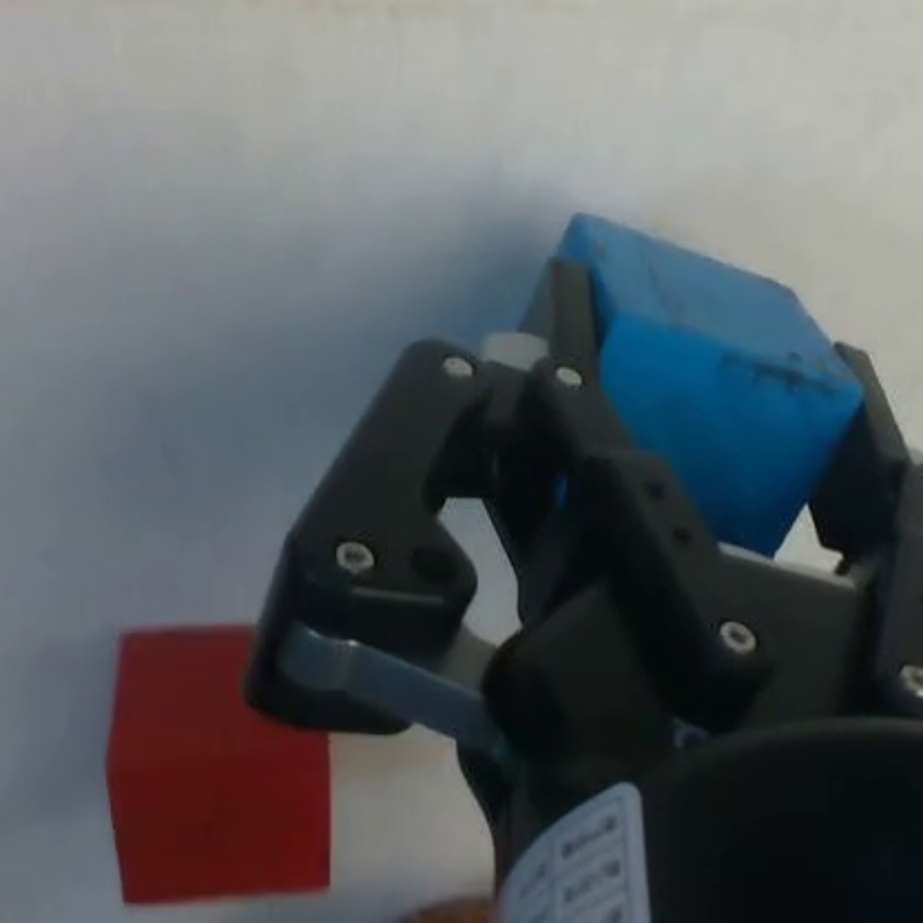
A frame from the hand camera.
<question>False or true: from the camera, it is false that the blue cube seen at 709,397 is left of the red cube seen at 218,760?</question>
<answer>True</answer>
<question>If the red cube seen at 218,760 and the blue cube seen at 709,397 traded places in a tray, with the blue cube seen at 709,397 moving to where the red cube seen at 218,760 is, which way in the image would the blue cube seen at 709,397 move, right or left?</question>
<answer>Left</answer>
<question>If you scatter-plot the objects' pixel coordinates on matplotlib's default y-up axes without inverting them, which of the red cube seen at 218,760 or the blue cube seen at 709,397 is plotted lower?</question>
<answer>The blue cube</answer>
